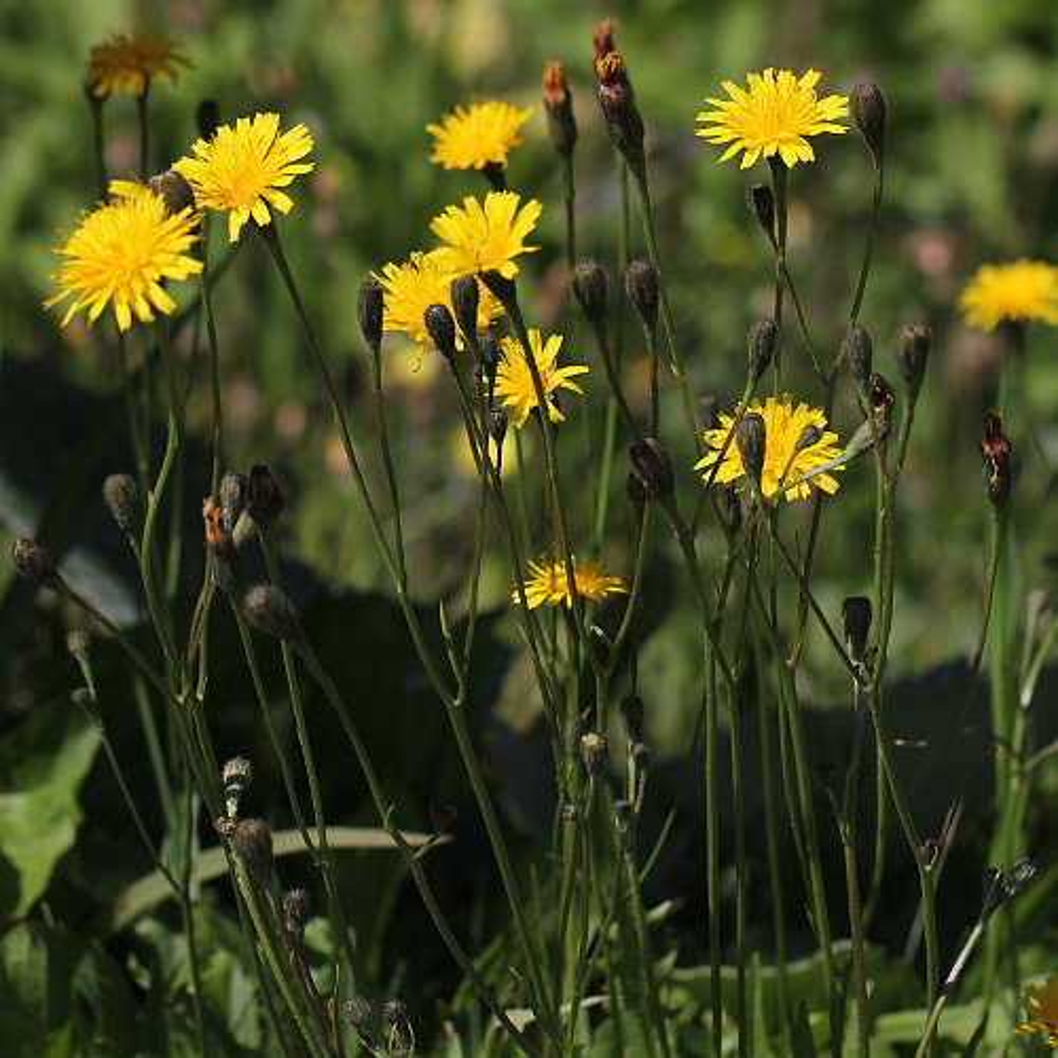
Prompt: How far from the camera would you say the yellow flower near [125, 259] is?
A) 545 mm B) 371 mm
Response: B)

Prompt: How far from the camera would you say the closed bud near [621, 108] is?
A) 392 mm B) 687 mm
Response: A)

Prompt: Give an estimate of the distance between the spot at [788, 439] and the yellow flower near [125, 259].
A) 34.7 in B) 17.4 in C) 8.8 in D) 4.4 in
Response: D)

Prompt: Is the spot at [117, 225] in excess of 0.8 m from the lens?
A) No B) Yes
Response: A)

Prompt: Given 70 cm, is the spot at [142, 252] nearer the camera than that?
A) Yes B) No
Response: A)

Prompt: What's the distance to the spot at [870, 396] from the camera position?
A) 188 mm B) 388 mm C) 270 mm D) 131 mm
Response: B)

